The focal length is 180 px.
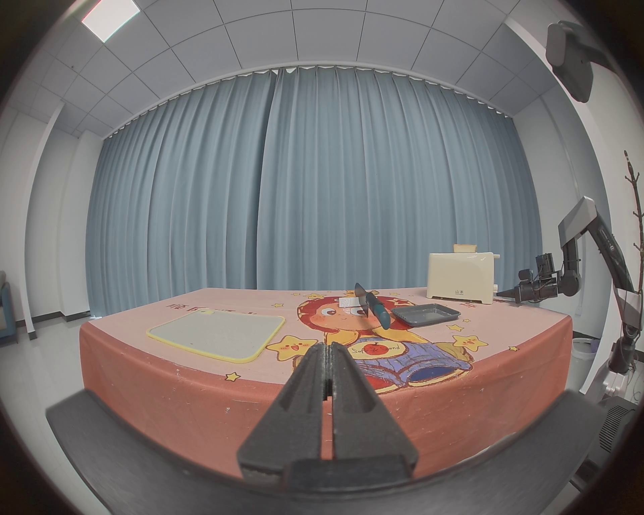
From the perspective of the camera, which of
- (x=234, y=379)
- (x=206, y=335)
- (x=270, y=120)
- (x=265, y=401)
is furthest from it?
(x=270, y=120)

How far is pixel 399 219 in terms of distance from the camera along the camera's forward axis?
4.036 ft

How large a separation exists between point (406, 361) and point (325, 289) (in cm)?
103.6

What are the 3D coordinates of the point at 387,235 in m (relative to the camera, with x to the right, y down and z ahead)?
(0.487, -0.154, 1.248)

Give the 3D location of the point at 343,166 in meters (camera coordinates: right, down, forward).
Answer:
(0.164, -0.675, 1.219)

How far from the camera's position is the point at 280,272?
1.231 metres

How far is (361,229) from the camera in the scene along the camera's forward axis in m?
1.231

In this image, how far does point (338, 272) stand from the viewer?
1.229 metres

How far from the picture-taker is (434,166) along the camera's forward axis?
1.224 metres

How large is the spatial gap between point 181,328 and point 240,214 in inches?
42.71

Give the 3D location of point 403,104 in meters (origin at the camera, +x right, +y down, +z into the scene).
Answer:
(0.765, -1.430, 1.219)

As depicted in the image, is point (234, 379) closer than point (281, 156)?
Yes

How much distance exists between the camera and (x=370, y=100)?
1.264 meters

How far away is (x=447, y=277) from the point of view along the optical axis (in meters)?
0.493

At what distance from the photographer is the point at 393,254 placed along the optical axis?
4.010 feet

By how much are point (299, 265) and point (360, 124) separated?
1291 mm

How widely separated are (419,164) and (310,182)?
0.918 metres

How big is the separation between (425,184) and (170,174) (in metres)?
2.289

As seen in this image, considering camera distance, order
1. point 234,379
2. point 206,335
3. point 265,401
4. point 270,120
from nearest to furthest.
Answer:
point 265,401 → point 234,379 → point 206,335 → point 270,120

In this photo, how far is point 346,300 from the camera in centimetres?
51.6

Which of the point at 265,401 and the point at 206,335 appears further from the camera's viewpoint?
the point at 206,335

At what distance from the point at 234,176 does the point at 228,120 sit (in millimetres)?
655
